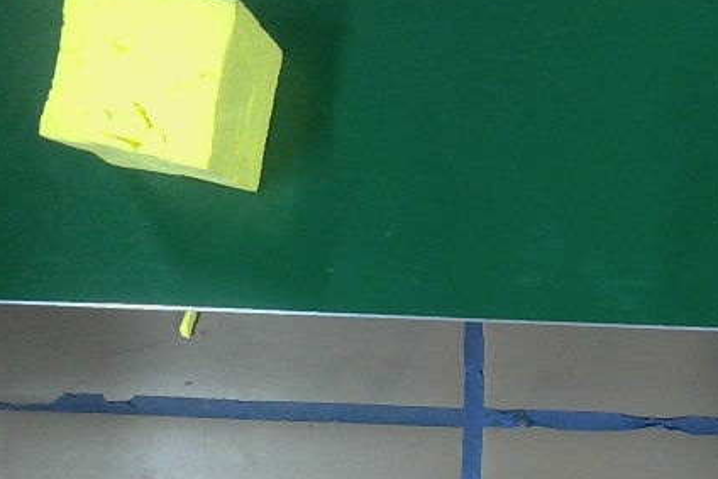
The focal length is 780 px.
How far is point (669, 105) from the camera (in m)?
0.32
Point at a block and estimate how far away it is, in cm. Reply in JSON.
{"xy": [163, 78], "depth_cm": 27.0}
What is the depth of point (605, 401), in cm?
40.3
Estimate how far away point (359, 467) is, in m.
0.41
